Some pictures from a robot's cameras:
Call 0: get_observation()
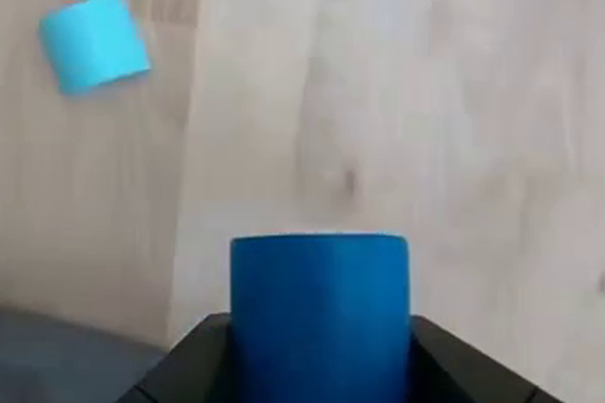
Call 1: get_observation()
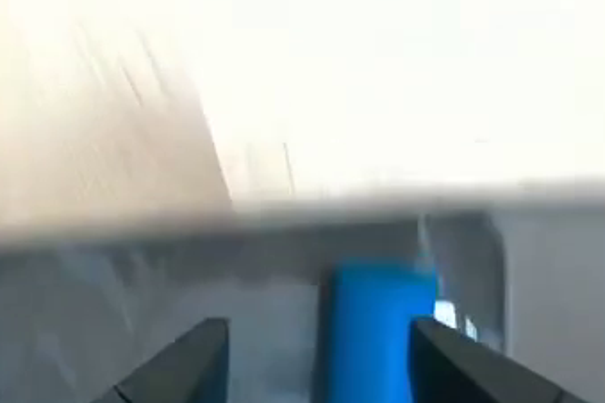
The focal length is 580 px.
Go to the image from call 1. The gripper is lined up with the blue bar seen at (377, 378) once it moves two centimetres to the right and five centimetres down.
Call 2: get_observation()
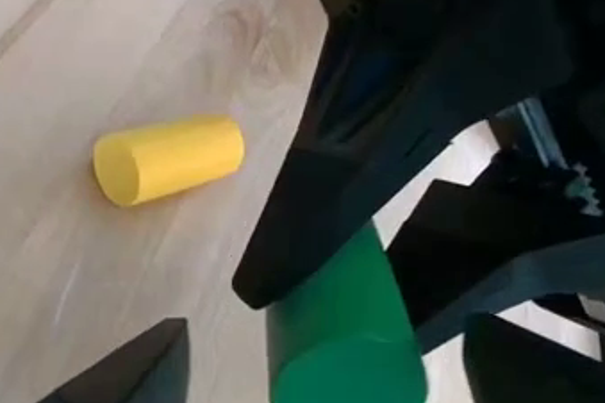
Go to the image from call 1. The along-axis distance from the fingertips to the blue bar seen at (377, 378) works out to five centimetres.
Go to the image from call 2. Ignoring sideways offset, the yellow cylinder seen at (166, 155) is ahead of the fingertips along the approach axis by thirteen centimetres.
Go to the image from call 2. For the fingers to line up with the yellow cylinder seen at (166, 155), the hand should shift five centimetres to the left.
